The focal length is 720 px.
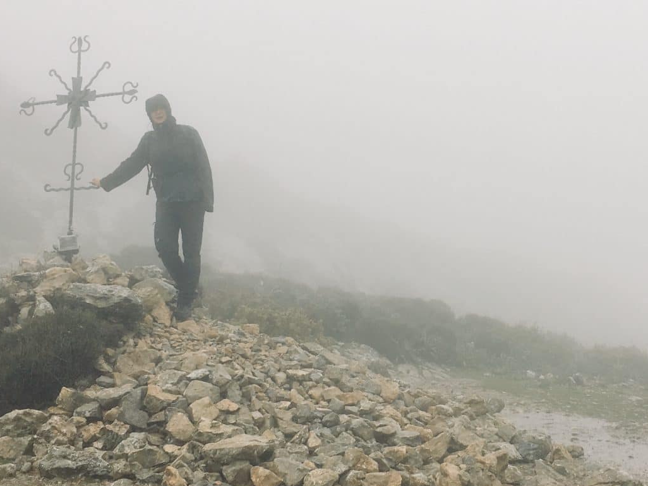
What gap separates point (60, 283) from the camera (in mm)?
12266

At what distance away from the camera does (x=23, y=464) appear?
835 cm

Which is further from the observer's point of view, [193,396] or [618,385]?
[618,385]

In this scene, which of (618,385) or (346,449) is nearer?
(346,449)

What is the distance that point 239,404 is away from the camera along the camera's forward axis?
32.2ft

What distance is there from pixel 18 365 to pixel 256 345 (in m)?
4.01

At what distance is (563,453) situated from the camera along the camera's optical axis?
10.9 meters

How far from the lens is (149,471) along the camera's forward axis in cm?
834

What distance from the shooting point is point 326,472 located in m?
8.41

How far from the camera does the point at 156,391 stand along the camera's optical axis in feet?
31.6

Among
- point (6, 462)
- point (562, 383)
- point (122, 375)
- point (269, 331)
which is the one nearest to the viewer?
point (6, 462)

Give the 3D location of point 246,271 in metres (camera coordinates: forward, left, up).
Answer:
(52.74, 5.23, -1.95)

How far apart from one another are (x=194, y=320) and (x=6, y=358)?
3.74 m

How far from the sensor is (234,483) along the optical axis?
837cm

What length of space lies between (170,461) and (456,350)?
56.5ft

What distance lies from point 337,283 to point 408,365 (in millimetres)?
37079

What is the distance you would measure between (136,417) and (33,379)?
1524 millimetres

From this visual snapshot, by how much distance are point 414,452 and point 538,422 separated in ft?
22.9

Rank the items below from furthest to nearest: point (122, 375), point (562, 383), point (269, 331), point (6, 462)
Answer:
point (562, 383) → point (269, 331) → point (122, 375) → point (6, 462)

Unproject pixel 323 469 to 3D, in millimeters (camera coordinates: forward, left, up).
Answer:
(8451, -38, -2571)

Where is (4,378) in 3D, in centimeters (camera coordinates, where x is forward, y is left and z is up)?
(967, 388, -165)

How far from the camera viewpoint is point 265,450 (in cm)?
864
